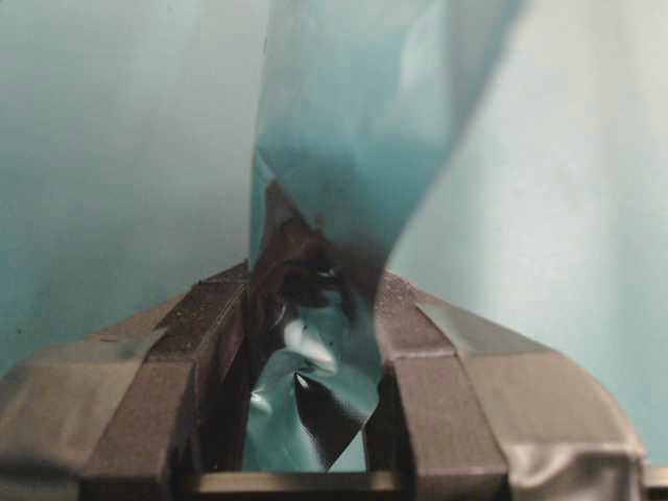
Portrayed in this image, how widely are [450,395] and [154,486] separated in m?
0.033

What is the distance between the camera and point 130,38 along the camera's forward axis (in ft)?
0.564

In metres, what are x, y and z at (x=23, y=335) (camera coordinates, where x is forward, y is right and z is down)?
(0.131, -0.059, 0.018)

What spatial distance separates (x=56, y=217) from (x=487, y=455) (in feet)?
0.365

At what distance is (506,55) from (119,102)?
0.344 ft

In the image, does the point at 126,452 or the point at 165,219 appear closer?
the point at 126,452

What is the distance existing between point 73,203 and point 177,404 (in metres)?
0.087

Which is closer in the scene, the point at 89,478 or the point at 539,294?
the point at 89,478

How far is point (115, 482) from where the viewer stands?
64mm

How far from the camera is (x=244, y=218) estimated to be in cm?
15.0

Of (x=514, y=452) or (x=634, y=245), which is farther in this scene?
(x=634, y=245)

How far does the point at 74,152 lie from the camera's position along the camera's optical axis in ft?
0.502

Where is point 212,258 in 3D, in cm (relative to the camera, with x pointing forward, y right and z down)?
(14.4, -2.4, 0.3)

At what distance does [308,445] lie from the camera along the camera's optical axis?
138 mm

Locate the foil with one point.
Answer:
(314, 387)

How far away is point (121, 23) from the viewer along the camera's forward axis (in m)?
0.174

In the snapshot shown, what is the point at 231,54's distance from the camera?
174 mm

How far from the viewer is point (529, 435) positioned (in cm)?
6.8
